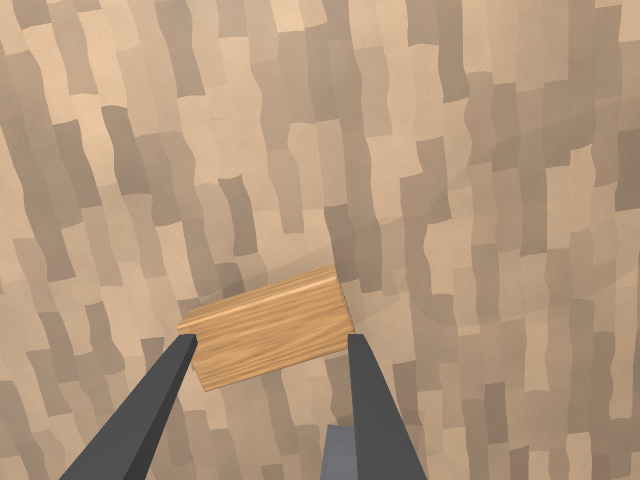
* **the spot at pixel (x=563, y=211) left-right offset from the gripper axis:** right: 14.2 cm
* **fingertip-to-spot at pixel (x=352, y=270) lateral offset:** right: 3.8 cm
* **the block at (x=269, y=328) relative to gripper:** left: 0.1 cm / up: 0.2 cm / forward: 0.4 cm
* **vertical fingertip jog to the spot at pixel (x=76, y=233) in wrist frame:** up: 3.4 cm
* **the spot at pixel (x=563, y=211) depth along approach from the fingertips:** 4.5 cm
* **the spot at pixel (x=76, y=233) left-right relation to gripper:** left
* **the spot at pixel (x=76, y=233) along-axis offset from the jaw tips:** 3.5 cm
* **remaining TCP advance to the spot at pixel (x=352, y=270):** 3.2 cm
